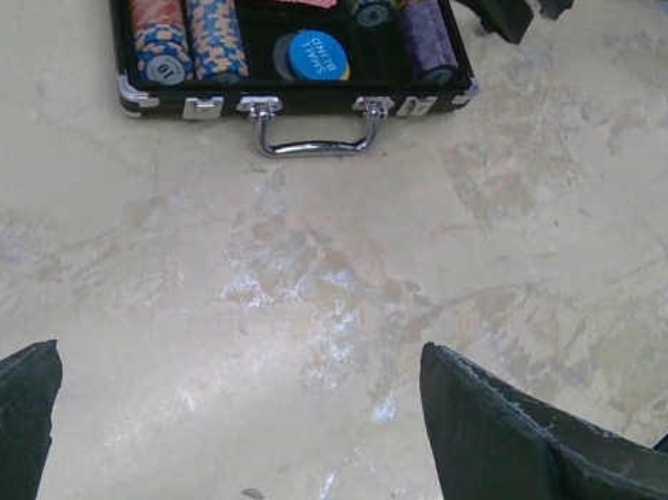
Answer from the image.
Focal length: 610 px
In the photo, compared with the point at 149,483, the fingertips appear higher.
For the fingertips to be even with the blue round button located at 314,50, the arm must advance 37.9 cm.
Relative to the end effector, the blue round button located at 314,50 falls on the right.
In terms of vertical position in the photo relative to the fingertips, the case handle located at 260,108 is further up.
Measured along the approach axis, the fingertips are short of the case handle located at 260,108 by 30.7 cm.
